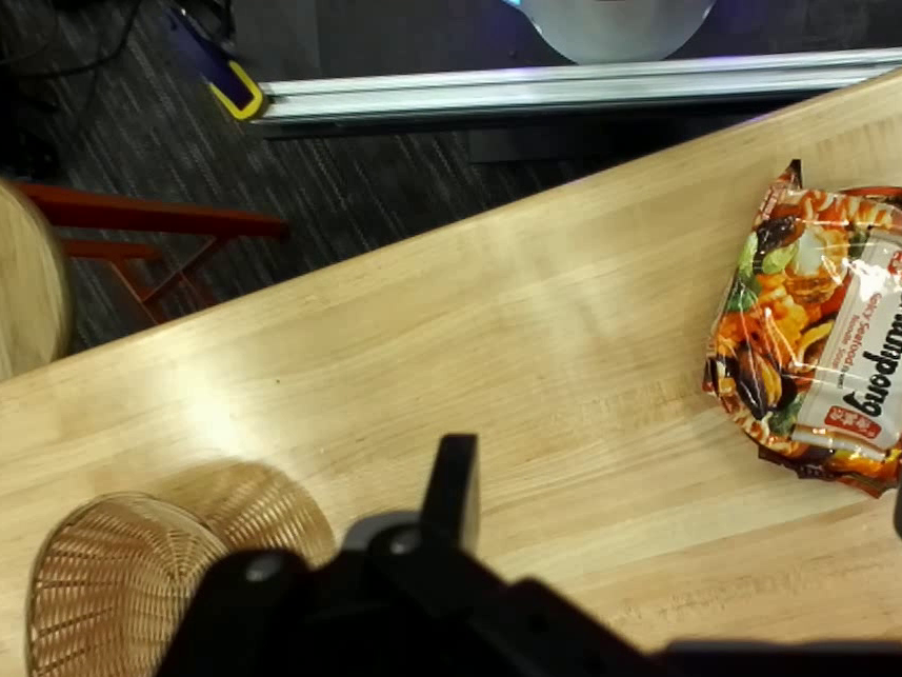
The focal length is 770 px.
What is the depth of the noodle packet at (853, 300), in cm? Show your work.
True size ≈ 16.2 cm
Opposite edges: (792, 468), (896, 187)
Size in the image = √((896 − 792)² + (468 − 187)²) = 300 px
Depth = focal length × true size / size in the image = 770 × 16.2 / 300 = 41.6 cm
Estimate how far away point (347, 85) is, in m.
0.556
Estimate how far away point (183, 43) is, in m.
0.534
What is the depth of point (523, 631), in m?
0.088
